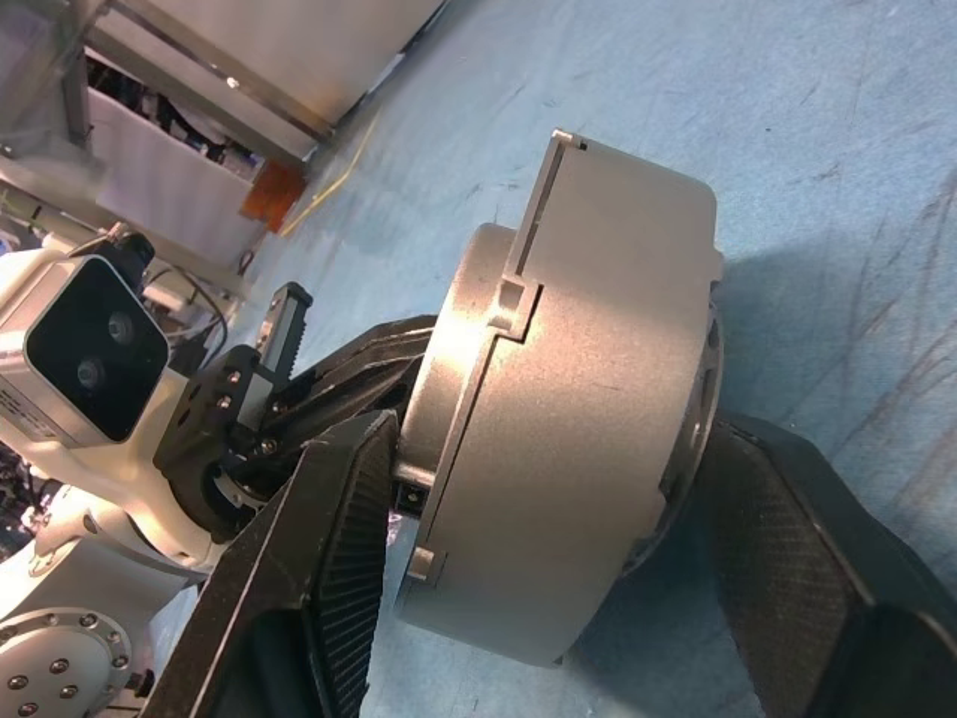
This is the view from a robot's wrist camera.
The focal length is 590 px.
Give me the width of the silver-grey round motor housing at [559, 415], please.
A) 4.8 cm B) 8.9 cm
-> A) 4.8 cm
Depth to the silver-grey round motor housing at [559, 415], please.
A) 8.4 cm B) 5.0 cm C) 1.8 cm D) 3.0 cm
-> A) 8.4 cm
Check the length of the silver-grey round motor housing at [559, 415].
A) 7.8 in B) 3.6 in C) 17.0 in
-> B) 3.6 in
